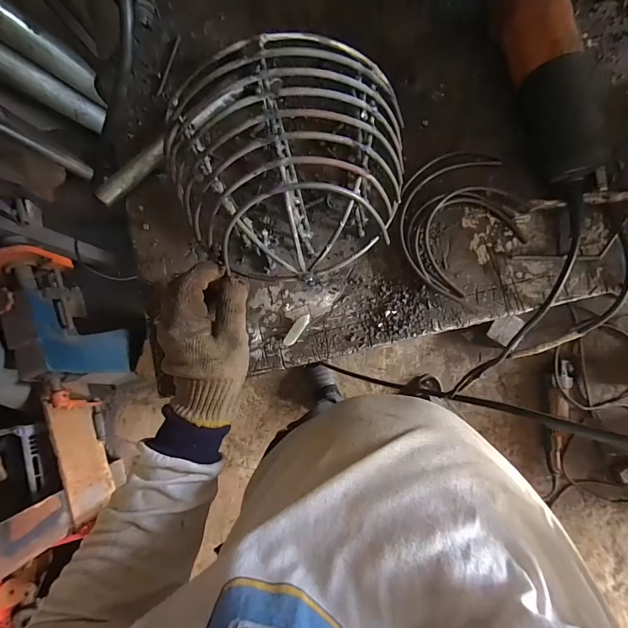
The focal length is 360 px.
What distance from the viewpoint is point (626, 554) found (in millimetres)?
1131

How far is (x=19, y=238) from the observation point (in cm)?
100.9

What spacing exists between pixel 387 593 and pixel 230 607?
3.45 inches

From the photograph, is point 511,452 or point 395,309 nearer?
point 395,309

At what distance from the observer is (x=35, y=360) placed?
94.2 centimetres

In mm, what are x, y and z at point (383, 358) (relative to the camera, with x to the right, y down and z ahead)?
(242, 158, 1257)

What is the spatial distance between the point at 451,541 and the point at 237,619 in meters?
0.13

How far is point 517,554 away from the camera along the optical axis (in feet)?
0.75

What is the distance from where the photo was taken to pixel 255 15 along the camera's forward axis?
43.5 centimetres

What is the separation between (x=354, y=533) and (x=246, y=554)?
69 mm

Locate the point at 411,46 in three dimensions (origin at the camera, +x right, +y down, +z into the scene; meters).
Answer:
(0.114, -0.313, 0.420)

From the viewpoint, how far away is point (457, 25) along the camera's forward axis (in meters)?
0.41

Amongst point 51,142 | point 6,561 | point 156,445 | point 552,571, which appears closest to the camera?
point 552,571

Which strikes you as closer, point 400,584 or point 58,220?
point 400,584

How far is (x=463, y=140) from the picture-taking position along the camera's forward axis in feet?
1.33

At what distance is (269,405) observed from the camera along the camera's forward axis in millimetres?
1280

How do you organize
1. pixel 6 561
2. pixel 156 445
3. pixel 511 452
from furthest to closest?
pixel 511 452 > pixel 6 561 > pixel 156 445

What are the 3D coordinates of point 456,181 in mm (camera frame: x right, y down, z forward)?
(161, -149, 404)

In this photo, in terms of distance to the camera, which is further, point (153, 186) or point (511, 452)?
point (511, 452)

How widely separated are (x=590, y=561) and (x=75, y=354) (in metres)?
1.71

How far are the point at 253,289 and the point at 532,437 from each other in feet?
3.85

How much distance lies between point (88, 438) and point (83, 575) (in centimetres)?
107.0

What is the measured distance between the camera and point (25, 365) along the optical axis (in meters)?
0.93
